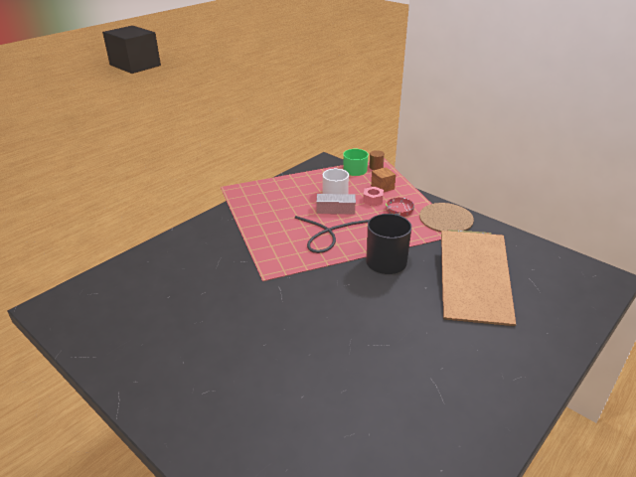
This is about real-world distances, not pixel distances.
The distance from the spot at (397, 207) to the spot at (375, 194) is 5.9 centimetres.
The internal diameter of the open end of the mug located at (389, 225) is 6.9 centimetres.
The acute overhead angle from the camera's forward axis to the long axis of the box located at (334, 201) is 88°.
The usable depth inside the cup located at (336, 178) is 3.8 centimetres.
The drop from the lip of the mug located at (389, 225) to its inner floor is 7.1 centimetres.
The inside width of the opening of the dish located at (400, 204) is 5.2 centimetres.
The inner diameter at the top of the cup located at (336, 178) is 4.8 centimetres.
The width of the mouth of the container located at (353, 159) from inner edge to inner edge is 5.2 centimetres.
